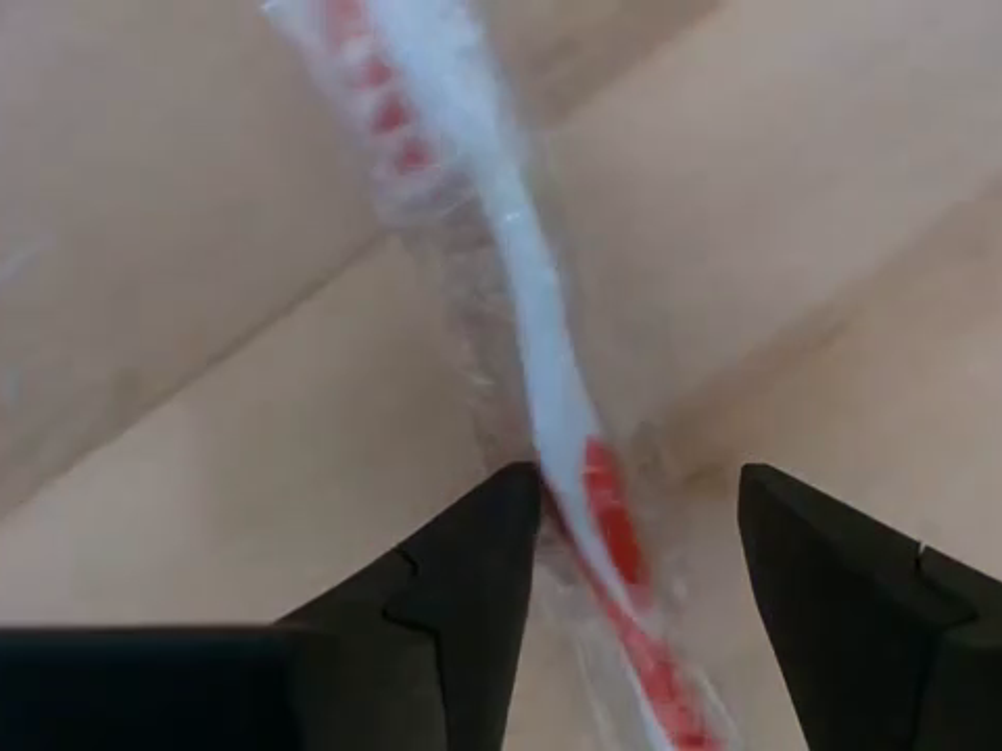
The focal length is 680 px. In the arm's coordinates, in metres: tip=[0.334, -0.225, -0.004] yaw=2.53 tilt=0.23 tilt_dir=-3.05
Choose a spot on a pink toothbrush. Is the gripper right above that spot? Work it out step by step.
Pink toothbrush: pixel (535, 355)
Where the gripper would land: (634, 490)
Error right in the picture ≈ -0.017 m
Error up in the picture ≈ 0.024 m
Picture right, in the arm's axes = (cos(yaw), sin(yaw)) = (cos(2.53), sin(2.53)) = (-0.819, 0.574)
Picture up, in the arm's axes = (-sin(yaw), cos(yaw)) = (-0.574, -0.819)
Move = error right · picture right + error up · picture up = -0.017 · (-0.819, 0.574) + 0.024 · (-0.574, -0.819) = (0.000, -0.029) m
Goal = tip + move = (0.334, -0.225) + (0.000, -0.029) = (0.334, -0.254) m
Distance to move = √(0.000² + (-0.029)²) = 0.029 m
Lined up (within 0.02 m)? 0.029 ≥ 0.02, so no
